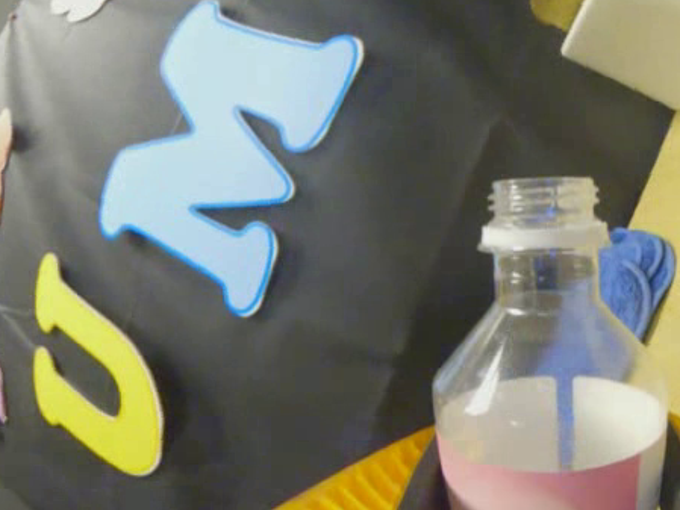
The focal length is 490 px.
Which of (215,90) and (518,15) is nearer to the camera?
(518,15)

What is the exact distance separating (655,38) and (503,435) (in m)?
0.391

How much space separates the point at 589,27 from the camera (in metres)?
0.347

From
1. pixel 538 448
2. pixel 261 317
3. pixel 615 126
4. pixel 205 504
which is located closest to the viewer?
pixel 538 448

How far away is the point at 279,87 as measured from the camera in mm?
556

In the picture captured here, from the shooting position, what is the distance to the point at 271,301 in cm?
57.1

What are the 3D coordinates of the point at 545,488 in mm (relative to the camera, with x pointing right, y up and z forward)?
(39, -60, 89)

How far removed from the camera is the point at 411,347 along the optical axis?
1.737 ft

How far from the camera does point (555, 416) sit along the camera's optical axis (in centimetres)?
9.1

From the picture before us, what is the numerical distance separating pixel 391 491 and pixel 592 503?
48 millimetres

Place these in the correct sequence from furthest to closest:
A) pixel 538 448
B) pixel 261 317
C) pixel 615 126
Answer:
pixel 261 317 → pixel 615 126 → pixel 538 448

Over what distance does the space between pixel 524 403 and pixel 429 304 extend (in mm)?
431

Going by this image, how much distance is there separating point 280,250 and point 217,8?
0.392 m

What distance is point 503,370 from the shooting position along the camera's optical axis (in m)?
0.101

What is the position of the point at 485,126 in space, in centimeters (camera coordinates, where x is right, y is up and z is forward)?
(15.4, 16.1, 49.6)

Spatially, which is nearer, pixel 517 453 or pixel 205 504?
pixel 517 453

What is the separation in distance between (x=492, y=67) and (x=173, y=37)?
0.459 m

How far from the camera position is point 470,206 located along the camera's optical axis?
0.503 m

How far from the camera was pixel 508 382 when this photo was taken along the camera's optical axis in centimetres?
9.9

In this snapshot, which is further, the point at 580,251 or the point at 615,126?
the point at 615,126

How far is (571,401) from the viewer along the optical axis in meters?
0.091

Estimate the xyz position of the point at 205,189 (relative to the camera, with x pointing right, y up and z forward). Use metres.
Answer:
(-0.173, 0.084, 0.586)
